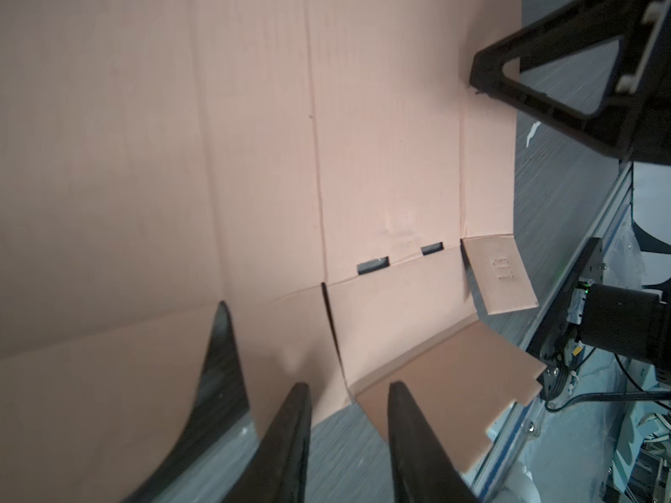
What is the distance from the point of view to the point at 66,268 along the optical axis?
0.238 feet

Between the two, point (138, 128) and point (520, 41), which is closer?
point (138, 128)

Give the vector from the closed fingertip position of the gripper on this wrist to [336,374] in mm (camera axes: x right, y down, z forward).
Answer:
(-3, 3, 29)

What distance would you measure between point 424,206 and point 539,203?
166mm

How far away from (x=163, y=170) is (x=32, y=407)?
0.06 m

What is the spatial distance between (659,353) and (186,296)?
36.9cm

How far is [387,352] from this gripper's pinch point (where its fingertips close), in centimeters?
4.9

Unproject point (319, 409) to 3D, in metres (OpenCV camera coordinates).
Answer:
(-0.006, 0.063, 0.124)

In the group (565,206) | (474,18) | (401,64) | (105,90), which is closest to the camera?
(105,90)

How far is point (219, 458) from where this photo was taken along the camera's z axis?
0.341 ft

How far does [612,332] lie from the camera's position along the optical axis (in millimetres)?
264

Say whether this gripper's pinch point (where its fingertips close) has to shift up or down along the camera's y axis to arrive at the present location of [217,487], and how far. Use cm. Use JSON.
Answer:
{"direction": "down", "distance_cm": 3.1}

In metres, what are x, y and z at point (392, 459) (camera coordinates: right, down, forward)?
(0.017, 0.058, 0.086)

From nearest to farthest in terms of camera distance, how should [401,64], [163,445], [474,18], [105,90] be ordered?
[105,90] < [163,445] < [401,64] < [474,18]

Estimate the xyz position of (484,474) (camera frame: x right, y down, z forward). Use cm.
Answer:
(12.0, 16.6, 22.7)

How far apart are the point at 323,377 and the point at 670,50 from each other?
16.9 cm

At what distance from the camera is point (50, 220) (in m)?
0.07

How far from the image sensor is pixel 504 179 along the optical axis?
0.18 metres

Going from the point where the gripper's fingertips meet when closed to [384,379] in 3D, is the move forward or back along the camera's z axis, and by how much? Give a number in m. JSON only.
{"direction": "forward", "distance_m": 0.040}

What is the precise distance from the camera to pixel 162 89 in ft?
0.25

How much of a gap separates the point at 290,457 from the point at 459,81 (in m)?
0.17

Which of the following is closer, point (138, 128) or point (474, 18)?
point (138, 128)

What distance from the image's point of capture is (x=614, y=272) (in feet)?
1.29

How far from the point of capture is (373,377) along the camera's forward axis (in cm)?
13.7

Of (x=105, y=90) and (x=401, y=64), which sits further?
(x=401, y=64)

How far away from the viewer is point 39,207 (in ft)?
0.22

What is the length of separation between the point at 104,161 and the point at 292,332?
0.247 ft
